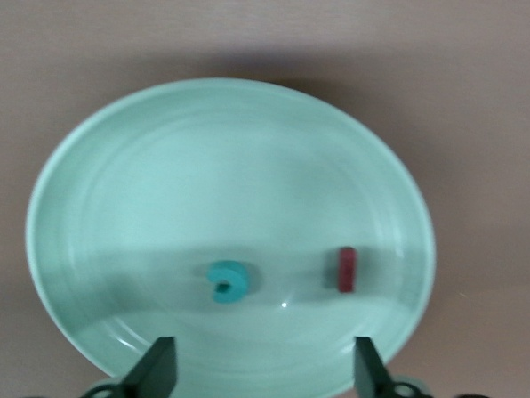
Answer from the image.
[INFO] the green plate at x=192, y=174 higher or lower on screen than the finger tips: higher
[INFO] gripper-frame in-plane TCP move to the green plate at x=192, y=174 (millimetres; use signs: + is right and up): (-35, +83)
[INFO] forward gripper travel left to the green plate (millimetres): 6
